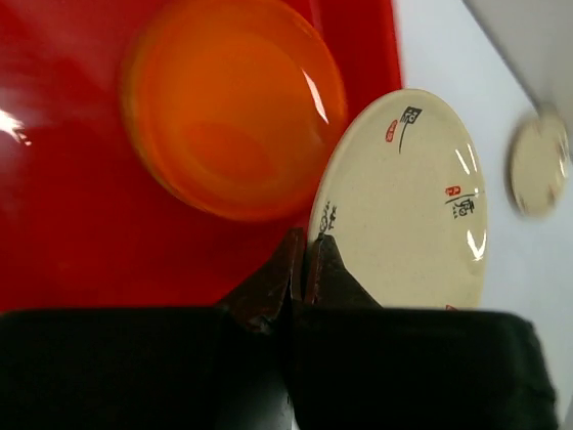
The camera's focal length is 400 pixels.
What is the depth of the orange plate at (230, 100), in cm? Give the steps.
Actual size ~ 15.1 cm
Edge pixels: (185, 202), (277, 0)
Size in the image = sqrt((277 - 185)**2 + (202 - 0)**2) = 222 px
Depth = focal length * actual size / size in the image = 400 * 15.1 / 222 = 27.2 cm
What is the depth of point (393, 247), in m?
0.18
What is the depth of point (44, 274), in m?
0.25
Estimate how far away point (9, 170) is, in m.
0.23
